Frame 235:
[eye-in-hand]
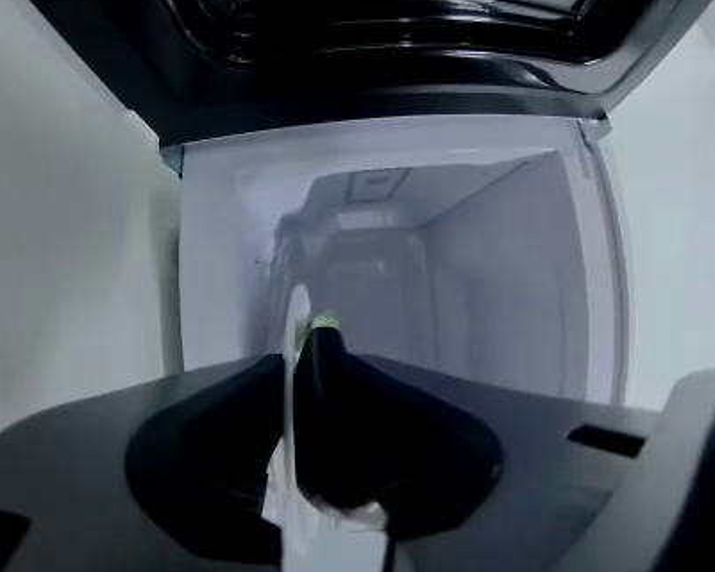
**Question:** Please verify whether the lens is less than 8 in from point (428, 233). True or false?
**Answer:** false

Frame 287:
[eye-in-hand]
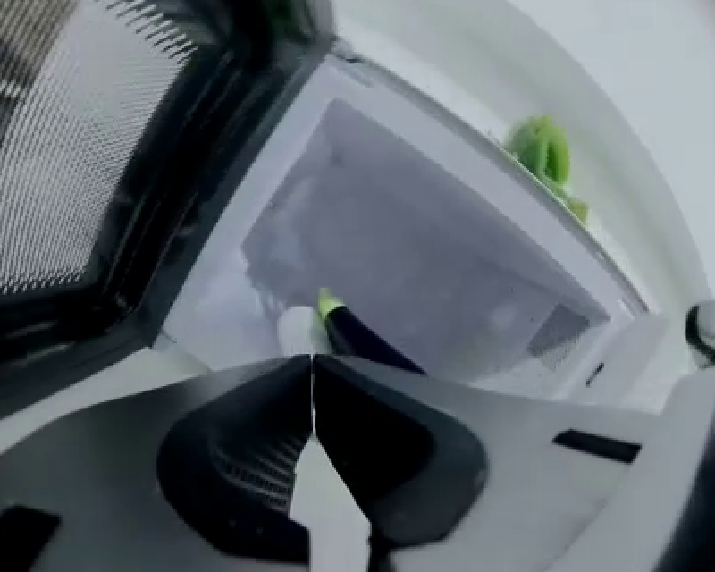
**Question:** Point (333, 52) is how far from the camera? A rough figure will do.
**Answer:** 4 in

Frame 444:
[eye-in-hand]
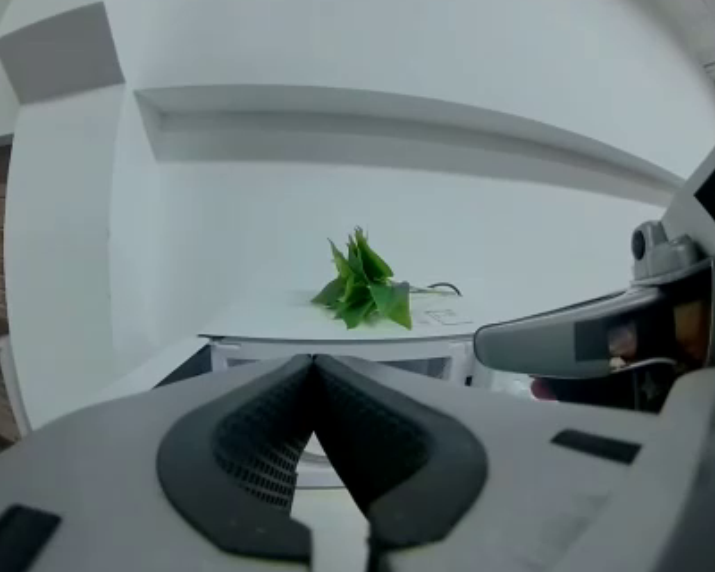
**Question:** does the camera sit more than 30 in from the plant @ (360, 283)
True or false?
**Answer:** false

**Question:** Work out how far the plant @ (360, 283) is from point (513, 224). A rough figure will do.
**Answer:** 29 in

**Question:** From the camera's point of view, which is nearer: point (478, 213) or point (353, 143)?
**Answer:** point (353, 143)

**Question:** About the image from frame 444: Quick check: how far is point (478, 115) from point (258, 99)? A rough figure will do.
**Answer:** 24 in

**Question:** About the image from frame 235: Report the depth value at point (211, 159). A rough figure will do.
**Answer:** 4 in

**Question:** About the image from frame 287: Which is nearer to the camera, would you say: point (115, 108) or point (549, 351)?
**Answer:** point (115, 108)

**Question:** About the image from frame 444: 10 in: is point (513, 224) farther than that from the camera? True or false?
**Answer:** true

